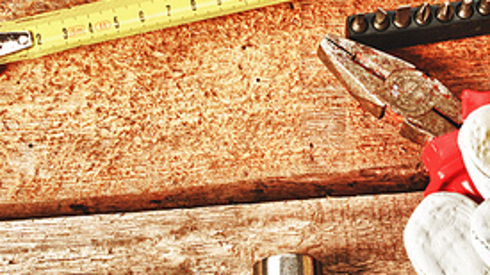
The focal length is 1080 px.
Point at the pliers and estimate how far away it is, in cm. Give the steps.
Pixel: (392, 88)
Edges: (319, 45), (457, 127)
Size in pixels = √((457 - 319)² + (127 - 45)²) = 161 px
Physical size ≈ 6.1 cm
Depth = focal length · physical size / size in pixels = 1080 · 6.1 / 161 = 40.9 cm
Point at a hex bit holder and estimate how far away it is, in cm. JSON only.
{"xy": [458, 16], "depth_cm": 42.1}
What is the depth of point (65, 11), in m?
0.435
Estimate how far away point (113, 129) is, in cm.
42.8
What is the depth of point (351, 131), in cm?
42.6
